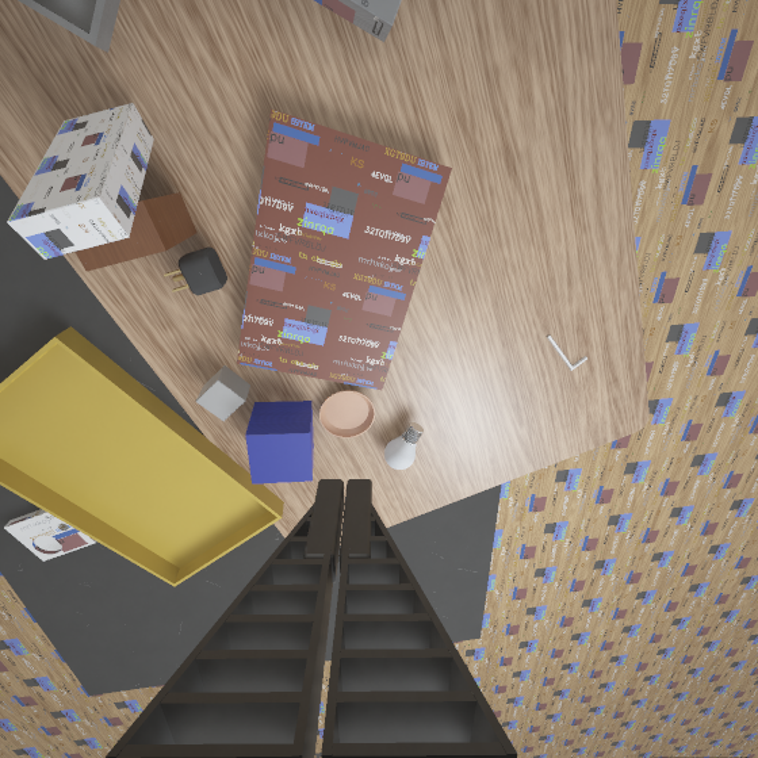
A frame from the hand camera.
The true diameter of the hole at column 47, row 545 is 0.03m.
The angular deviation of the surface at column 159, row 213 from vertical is 0 degrees.
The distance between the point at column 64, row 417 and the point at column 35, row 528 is 0.15m.
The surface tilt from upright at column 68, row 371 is 90 degrees.
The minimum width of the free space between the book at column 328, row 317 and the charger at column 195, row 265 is 0.02m.
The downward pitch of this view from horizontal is 61 degrees.
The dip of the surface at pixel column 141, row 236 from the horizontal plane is 0 degrees.
